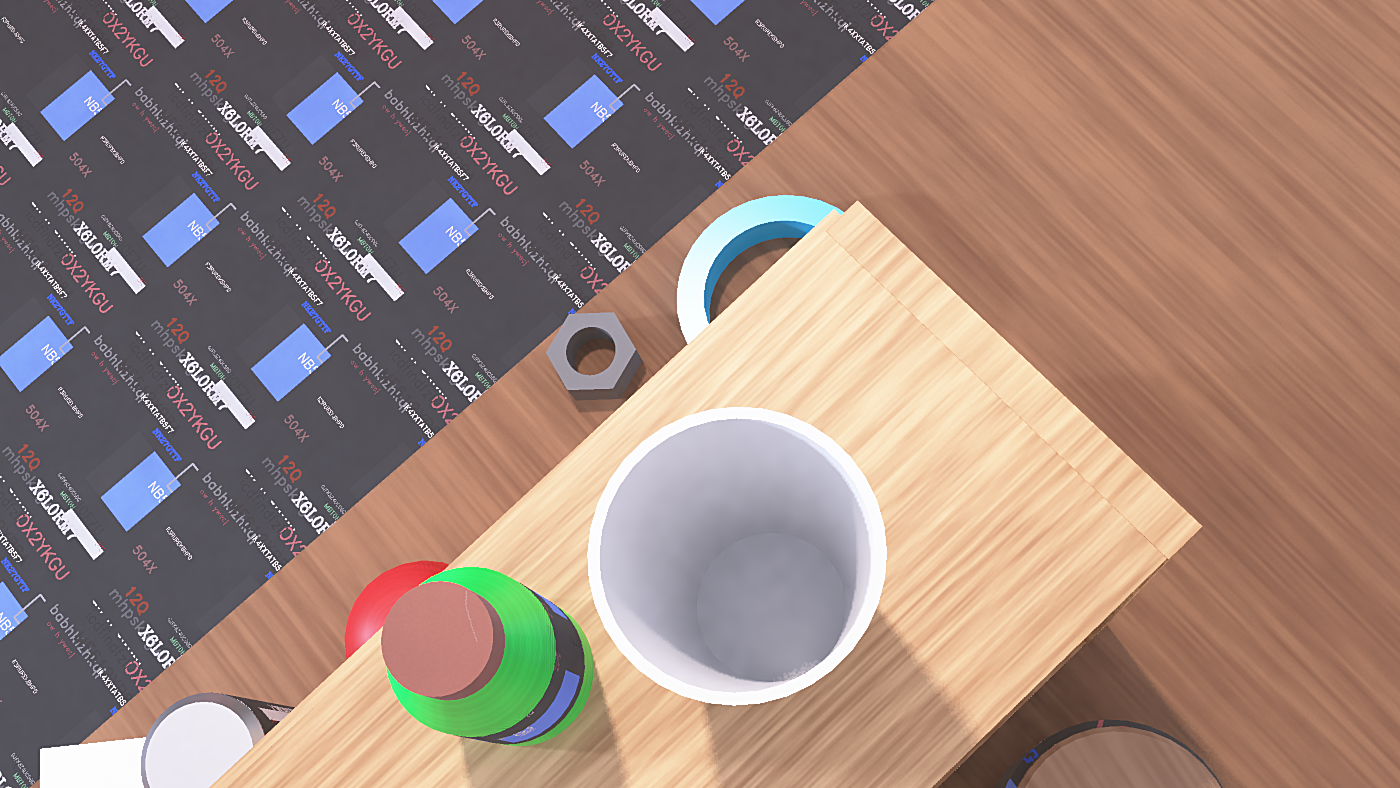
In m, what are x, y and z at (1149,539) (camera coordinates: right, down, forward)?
(0.138, 0.045, 0.505)

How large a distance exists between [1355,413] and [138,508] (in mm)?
1431

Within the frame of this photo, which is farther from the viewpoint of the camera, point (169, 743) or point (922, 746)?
point (169, 743)

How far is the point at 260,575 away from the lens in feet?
5.923

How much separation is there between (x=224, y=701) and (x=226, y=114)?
1.421m

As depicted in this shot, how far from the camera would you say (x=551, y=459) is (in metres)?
0.807

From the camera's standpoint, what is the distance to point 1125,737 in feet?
1.997

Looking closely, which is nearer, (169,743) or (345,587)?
(169,743)

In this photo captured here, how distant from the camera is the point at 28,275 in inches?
76.13

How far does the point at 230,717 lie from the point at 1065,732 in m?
0.329

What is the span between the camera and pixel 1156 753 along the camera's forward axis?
1.988 feet

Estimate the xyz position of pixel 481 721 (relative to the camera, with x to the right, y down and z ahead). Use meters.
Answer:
(-0.059, 0.089, 0.446)

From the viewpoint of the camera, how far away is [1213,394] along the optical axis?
2.542 ft

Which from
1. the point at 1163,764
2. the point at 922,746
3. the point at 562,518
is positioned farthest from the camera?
the point at 1163,764

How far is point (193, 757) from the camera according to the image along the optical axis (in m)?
0.655

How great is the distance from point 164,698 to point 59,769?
62mm

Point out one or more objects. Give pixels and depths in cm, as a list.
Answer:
- cup (737, 556): 51.7 cm

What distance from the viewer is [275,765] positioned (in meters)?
0.522
